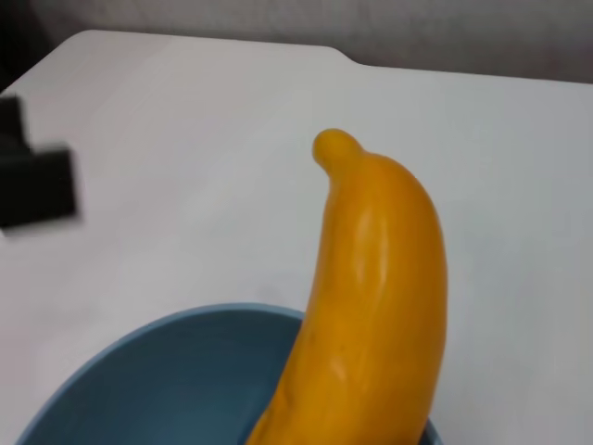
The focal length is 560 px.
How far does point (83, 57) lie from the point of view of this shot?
27.4 in
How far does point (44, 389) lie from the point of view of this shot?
13.9 in
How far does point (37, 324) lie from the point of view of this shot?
15.6 in
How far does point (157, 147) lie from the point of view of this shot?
20.2 in
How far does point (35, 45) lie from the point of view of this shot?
31.8 in
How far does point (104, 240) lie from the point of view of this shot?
17.4 in
